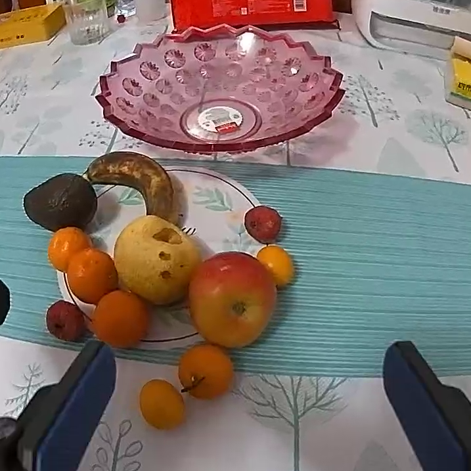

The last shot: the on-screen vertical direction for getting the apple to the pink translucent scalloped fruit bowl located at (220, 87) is up
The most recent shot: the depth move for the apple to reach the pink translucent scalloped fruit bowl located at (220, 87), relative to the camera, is farther
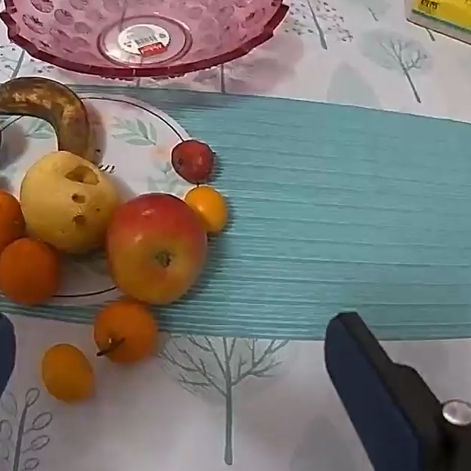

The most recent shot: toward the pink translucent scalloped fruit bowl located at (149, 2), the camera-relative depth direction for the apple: farther
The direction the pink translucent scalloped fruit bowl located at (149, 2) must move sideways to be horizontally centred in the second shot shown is right.
